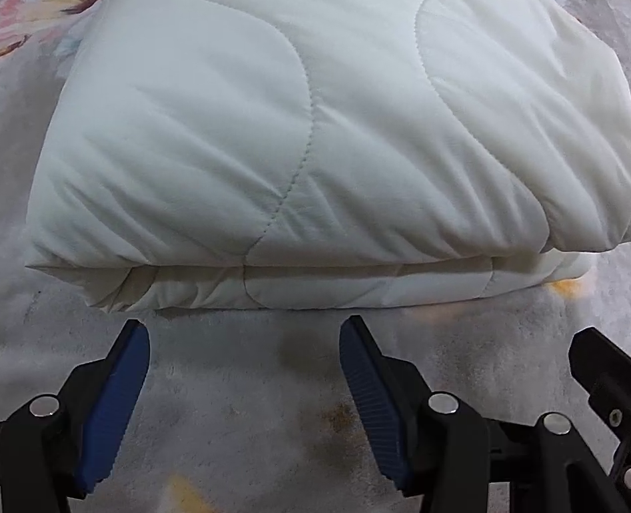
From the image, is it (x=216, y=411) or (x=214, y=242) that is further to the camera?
(x=216, y=411)

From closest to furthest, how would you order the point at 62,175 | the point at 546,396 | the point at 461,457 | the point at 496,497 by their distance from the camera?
1. the point at 461,457
2. the point at 62,175
3. the point at 496,497
4. the point at 546,396

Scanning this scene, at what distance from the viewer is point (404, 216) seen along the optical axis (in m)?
0.12

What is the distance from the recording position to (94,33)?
0.13 m

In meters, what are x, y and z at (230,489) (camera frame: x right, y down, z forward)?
(-0.032, 0.103, 0.157)

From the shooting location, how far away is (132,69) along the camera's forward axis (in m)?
0.11

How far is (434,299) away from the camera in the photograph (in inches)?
7.12

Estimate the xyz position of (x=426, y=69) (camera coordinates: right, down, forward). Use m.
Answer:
(0.036, -0.055, 0.113)

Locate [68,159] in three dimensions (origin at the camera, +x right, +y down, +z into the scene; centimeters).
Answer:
(-7.8, -3.0, 11.1)

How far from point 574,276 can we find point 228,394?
183 mm

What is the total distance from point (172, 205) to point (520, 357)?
180 mm

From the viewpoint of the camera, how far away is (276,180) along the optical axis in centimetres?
11.3

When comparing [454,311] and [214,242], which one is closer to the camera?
[214,242]

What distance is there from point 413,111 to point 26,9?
0.43 m

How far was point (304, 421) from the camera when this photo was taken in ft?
0.56

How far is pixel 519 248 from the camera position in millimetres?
130

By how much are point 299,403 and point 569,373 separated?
0.15 metres

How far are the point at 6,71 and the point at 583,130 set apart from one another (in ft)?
1.33

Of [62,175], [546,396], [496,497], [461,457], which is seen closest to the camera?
[461,457]

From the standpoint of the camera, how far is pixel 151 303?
162 millimetres

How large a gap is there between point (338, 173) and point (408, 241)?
3.1 centimetres

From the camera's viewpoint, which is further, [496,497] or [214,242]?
[496,497]

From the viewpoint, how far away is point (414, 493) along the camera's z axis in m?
0.07
